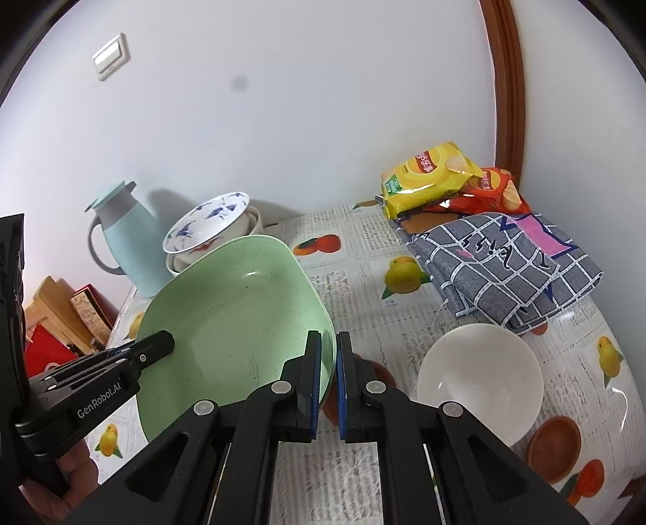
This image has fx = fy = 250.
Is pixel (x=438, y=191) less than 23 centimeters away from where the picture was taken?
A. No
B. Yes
A. No
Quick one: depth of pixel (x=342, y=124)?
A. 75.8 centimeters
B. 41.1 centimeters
B. 41.1 centimeters
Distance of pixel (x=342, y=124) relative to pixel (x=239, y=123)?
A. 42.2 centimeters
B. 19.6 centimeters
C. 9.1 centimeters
B. 19.6 centimeters
